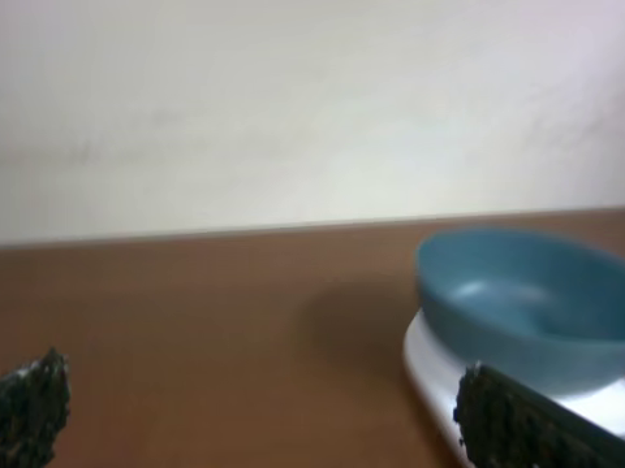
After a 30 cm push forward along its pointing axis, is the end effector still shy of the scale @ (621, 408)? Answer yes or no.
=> No.
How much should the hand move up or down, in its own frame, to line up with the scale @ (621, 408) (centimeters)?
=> It's 17.2 cm down in the gripper's frame.
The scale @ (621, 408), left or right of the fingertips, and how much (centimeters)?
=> Approximately 25.2 cm right.
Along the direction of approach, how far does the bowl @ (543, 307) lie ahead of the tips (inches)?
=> It's 9.2 in.
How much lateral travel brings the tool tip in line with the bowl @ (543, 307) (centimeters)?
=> Best guess: 24.2 cm right.
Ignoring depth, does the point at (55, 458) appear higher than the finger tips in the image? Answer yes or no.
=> No.
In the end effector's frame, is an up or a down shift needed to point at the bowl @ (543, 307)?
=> It's down in the gripper's frame.
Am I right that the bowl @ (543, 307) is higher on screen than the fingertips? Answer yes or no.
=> Yes.
